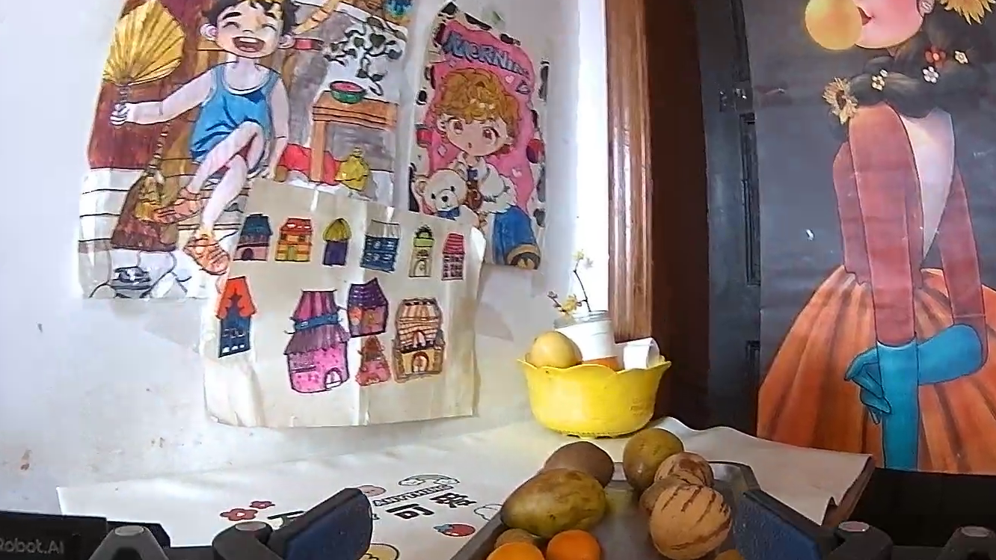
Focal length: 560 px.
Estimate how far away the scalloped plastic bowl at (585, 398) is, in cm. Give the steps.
Physical size ≈ 16.6 cm
Edges: (529, 398), (655, 398)
Size in pixels = 655 − 529 = 126 px
Distance = focal length × physical size / size in pixels = 560 × 16.6 / 126 = 73.8 cm
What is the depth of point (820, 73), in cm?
84.1
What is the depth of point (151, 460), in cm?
43.5
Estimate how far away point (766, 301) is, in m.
0.943
